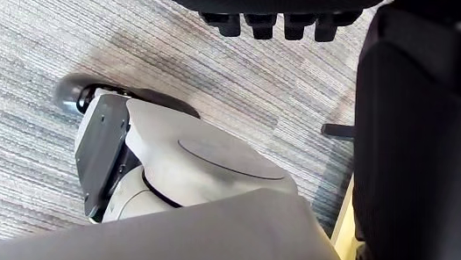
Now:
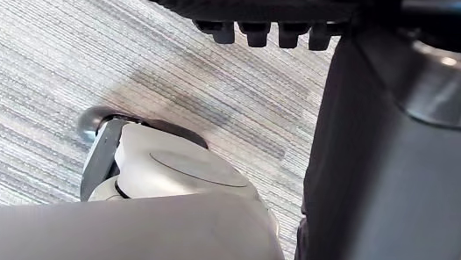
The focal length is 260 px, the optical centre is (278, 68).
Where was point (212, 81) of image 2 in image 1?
[202, 47]
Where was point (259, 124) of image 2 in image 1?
[252, 93]
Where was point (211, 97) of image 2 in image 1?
[201, 64]
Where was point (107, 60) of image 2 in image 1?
[81, 20]
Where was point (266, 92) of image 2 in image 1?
[260, 60]
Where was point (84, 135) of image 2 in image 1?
[63, 106]
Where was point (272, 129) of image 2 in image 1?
[265, 98]
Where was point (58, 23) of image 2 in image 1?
out of view
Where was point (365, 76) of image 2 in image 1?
on the gripper
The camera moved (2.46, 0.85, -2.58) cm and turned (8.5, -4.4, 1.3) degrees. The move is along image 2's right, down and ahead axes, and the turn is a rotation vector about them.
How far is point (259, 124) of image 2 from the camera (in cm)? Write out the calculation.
In image 1: (252, 93)
Lens distortion: small
Without the rotation = (252, 93) rotated by (-8.5, 4.4, -1.3) degrees = (273, 133)
Disparity in x = 273 - 259 = 14 px
Pixels from centre = 273 - 278 = -5 px
Depth = (focal length · move right - pixels from centre · move ahead) / disparity = (260 · 2.46 - (-5) · (-2.58)) / 14 = (639.6 - 12.9) / 14 = 626.7 / 14 = 44.8 cm
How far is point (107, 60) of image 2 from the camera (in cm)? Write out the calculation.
In image 1: (81, 20)
Lens distortion: small
Without the rotation = (81, 20) rotated by (-8.5, 4.4, -1.3) degrees = (113, 65)
Disparity in x = 113 - 107 = 6 px, too small to triangulate
Estimated depth ≈ 39.2 cm
